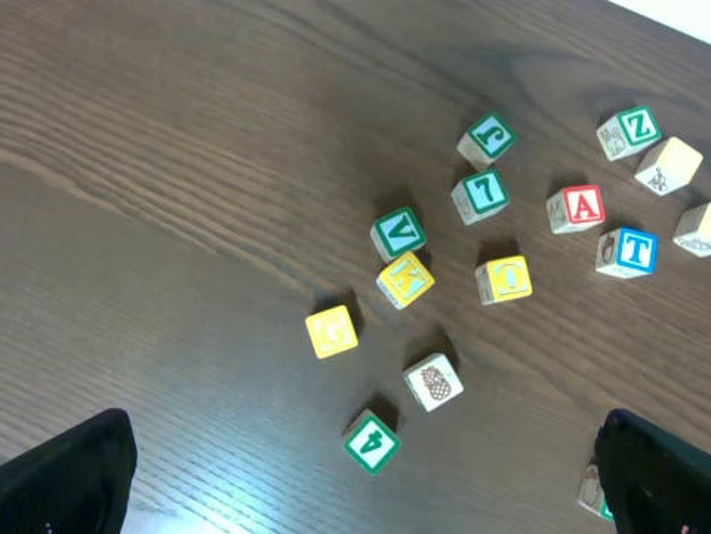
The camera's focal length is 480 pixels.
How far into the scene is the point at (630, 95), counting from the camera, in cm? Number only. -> 41.4
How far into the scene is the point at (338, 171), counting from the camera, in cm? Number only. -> 38.8
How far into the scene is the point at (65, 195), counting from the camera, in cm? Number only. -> 37.4
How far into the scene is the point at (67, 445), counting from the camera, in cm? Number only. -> 7.7
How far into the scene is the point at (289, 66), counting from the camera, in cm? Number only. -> 40.2
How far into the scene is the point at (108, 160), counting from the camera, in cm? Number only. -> 38.0
